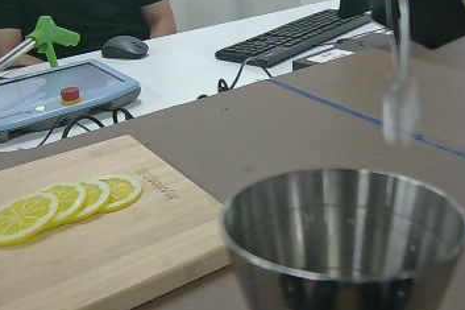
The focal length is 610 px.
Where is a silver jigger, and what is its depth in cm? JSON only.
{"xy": [345, 255], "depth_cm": 17.3}
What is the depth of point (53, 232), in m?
0.46
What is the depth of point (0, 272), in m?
0.41
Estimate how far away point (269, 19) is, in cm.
161.2
